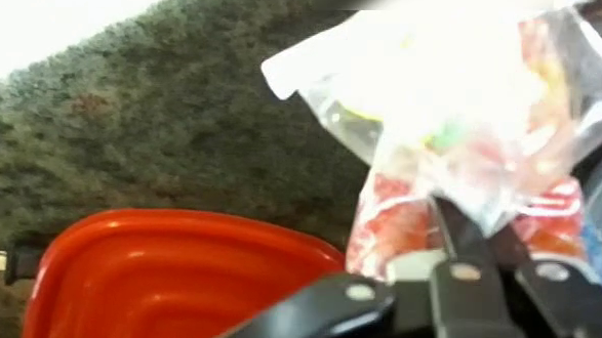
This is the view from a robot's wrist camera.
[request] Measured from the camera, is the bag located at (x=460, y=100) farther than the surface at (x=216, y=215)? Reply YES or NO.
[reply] NO.
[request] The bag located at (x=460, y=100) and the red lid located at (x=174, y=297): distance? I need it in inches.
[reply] Roughly 8.9in.
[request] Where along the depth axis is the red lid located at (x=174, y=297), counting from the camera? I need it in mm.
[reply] Roughly 346mm.
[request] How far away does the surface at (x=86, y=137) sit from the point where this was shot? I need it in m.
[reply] Roughly 0.339m.
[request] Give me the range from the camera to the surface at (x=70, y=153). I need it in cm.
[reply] Roughly 34.2cm.
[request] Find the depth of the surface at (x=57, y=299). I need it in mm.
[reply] Roughly 338mm.
